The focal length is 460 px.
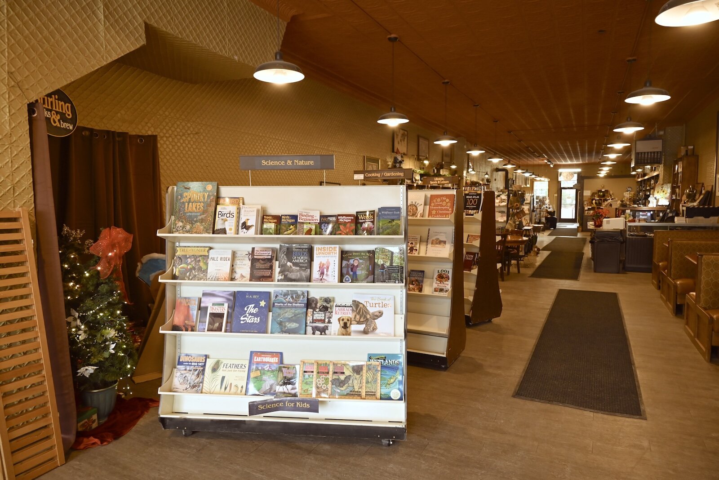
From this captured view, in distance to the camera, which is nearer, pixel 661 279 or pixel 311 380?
pixel 311 380

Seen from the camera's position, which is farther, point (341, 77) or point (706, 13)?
point (341, 77)

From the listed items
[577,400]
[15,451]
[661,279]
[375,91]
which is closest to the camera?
[15,451]

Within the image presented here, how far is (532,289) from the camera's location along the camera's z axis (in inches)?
348

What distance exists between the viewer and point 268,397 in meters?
3.25

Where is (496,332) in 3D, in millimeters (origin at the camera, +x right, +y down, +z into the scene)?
(1805, 1220, 6004)

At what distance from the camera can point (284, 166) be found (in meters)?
3.34

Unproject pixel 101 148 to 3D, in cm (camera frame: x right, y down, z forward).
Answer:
(-269, -96, 477)

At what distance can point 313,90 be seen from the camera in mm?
8633

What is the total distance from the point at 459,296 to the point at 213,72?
3.89m

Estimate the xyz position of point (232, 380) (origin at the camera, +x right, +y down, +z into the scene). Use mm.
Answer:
(-941, 1044, 3385)

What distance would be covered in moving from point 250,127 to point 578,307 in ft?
19.5

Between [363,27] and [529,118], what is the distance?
8151mm

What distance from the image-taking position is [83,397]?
139 inches

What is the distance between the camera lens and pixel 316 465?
301 cm

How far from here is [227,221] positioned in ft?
11.2

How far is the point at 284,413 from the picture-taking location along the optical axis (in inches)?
132

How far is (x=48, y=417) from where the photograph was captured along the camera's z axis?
3018 millimetres

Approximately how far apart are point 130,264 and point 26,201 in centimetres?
222

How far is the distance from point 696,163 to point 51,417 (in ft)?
44.7

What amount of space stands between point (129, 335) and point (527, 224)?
13487 millimetres

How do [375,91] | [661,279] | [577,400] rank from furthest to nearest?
[375,91]
[661,279]
[577,400]

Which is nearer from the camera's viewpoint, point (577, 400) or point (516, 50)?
point (577, 400)
